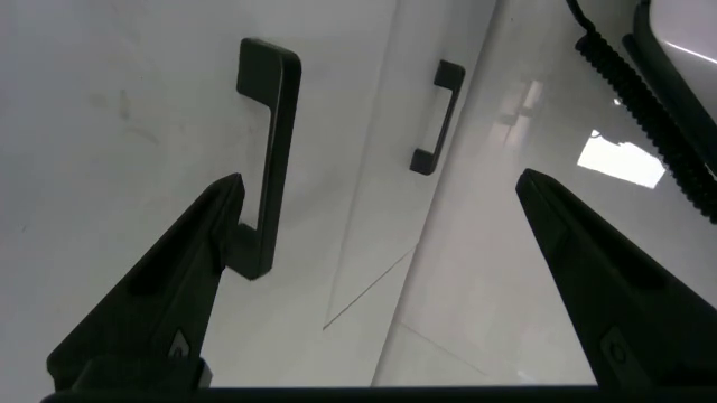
Could you tell me how far apart the spot at pixel (137, 29) and the spot at pixel (105, 275) really are? A rough figure will do.
=> 9 cm
Find the distance between the spot at pixel (537, 28) and the camera. A rough figure will do.
=> 40 cm
depth from camera for the spot at pixel (496, 109)
A rough figure will do.
=> 44 cm
I wonder if the spot at pixel (299, 218) is further away from the camera than the spot at pixel (105, 275).
=> Yes
Does the spot at pixel (68, 376) appear closer to the camera than the spot at pixel (137, 29) in this picture?
=> Yes
Distance between the spot at pixel (299, 218) and the spot at pixel (138, 326) please
A rough figure will do.
=> 16 cm
Compute the depth of the spot at pixel (138, 326) in camera coordinates. A rough figure will do.
=> 7 cm
